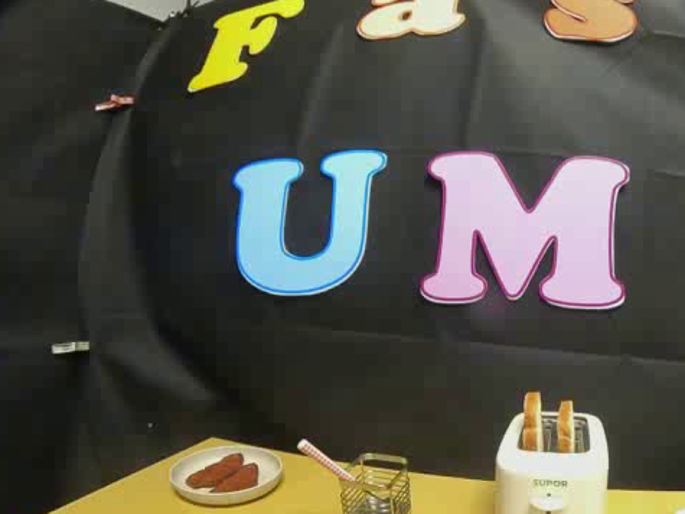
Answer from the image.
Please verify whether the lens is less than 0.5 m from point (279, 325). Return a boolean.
false
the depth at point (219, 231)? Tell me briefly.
Somewhere near 1.063 m.
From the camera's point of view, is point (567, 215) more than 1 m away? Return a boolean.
false
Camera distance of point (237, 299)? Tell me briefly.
Roughly 1.020 m from the viewpoint.
